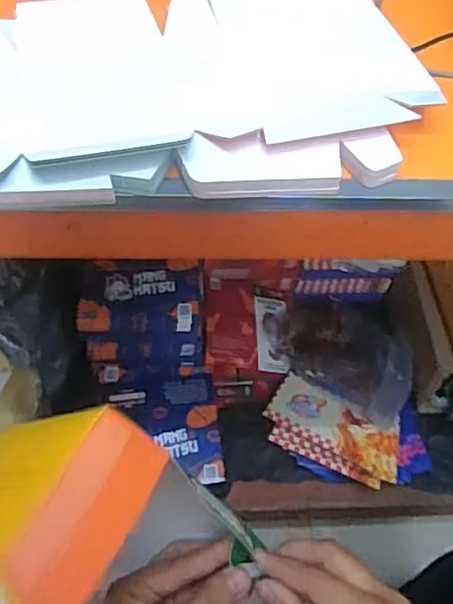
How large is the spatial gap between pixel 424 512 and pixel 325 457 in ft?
0.800

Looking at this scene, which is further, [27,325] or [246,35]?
[27,325]

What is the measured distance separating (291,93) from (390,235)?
12.4 cm

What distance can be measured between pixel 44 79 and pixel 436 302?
77.6cm

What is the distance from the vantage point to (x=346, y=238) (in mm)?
407

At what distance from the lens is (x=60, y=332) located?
99.3cm

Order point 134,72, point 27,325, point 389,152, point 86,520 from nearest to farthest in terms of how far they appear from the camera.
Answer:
1. point 86,520
2. point 389,152
3. point 134,72
4. point 27,325

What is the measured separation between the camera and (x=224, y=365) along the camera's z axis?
40.01 inches

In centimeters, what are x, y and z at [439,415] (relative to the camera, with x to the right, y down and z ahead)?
(37.0, 18.6, 106.2)

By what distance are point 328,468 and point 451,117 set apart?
66.6 cm

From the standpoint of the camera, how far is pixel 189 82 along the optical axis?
402mm

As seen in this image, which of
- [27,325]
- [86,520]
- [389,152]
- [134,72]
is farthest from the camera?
[27,325]

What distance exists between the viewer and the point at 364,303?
3.769 feet

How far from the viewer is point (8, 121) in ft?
1.179

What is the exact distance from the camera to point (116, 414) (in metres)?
0.335

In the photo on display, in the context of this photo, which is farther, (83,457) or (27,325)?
(27,325)

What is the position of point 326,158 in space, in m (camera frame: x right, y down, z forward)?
(0.064, -0.092, 0.357)

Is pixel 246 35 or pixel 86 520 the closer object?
pixel 86 520

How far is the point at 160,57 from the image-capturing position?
0.406 meters

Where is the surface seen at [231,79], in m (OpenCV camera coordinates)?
(0.003, -0.164, 0.405)

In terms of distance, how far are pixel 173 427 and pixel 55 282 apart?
301 mm

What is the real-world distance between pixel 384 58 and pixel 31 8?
266 millimetres

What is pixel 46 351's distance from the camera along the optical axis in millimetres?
967
